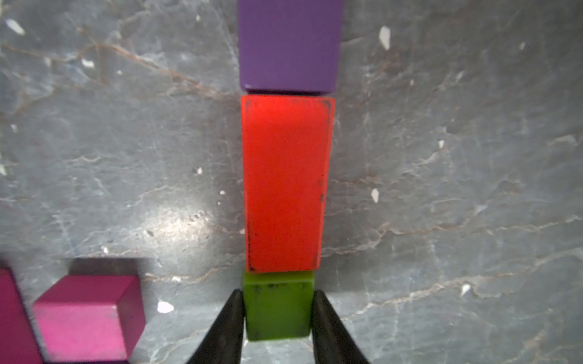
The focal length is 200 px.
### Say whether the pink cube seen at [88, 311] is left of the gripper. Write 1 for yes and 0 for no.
1

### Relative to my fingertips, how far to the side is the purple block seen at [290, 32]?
I'd say 2 mm right.

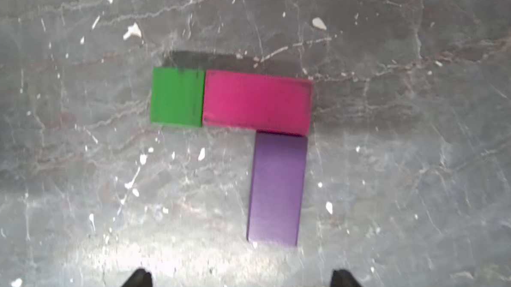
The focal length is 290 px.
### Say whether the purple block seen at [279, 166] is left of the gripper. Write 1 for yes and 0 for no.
0

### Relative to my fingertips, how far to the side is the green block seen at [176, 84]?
I'd say 40 mm left.

